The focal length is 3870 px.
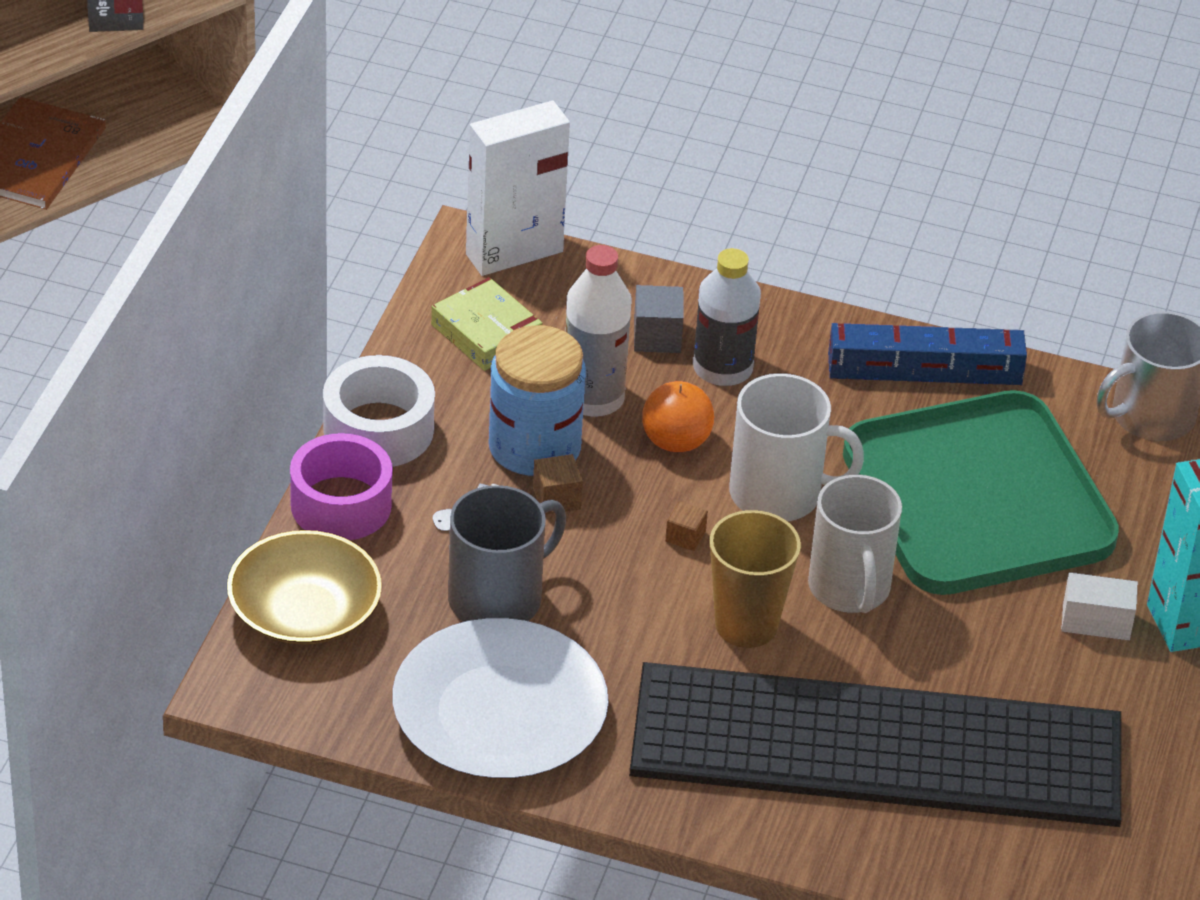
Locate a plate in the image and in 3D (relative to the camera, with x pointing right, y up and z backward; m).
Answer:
(500, 697), at (-0.089, -0.222, -3.478)

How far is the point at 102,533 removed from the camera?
3.58 meters

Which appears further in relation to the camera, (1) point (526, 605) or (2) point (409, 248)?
(2) point (409, 248)

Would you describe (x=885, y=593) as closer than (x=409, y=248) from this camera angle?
Yes

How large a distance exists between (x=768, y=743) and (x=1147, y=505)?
50.4 centimetres

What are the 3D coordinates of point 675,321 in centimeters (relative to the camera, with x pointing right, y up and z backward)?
(7.4, 12.6, -379.8)

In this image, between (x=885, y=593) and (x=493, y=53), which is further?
(x=493, y=53)

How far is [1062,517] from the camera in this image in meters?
3.68

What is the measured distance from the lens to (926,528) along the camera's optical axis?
12.011 ft

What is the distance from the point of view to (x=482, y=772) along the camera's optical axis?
11.118 ft

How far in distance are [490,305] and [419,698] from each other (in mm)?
517

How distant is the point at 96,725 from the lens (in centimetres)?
371.1

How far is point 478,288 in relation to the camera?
3842mm

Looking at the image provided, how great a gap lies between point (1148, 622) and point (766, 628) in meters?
0.36

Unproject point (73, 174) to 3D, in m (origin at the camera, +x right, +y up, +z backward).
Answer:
(-0.692, 0.362, -5.088)

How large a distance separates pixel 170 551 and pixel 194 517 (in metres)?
0.06

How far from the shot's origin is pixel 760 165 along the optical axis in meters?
5.19

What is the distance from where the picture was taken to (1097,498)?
12.087 feet
